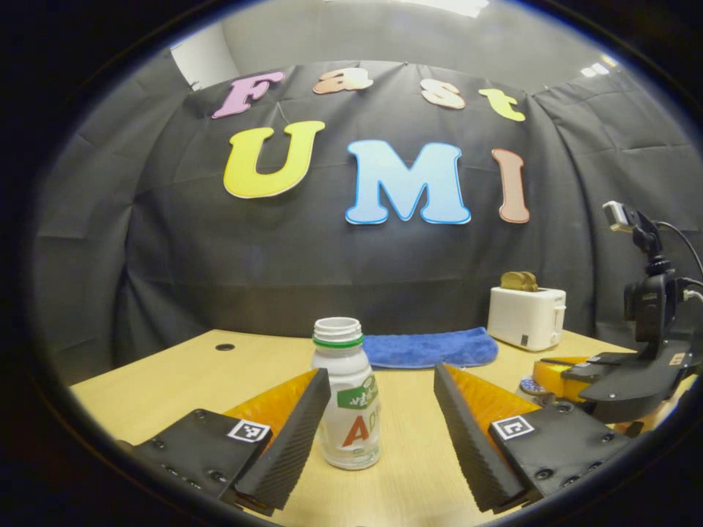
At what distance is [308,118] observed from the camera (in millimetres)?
676

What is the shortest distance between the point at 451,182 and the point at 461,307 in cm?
43.5

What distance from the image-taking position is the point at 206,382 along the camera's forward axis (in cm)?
34.8

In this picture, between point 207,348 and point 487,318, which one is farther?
point 487,318

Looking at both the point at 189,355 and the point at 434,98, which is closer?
the point at 189,355

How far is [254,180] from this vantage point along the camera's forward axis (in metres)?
0.677

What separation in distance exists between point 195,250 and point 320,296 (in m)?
0.491

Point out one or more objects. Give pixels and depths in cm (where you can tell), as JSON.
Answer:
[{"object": "teapot", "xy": [533, 384]}, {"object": "wooden table", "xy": [198, 373], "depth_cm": 37.9}, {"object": "uncapped clear water bottle", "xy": [345, 406]}]

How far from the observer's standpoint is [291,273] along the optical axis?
0.664 meters

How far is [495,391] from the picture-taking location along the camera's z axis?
0.294 feet

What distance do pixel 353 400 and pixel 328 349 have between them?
51 mm

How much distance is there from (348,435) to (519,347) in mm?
545

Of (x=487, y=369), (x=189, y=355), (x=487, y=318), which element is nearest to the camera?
(x=487, y=369)

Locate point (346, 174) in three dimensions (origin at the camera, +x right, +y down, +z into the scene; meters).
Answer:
(-0.022, -0.303, 0.659)

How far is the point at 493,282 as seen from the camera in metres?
0.627

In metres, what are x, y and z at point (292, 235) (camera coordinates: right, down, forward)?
(-0.174, -0.093, 0.668)

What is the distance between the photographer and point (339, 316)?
652mm

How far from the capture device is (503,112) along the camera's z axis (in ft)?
2.073
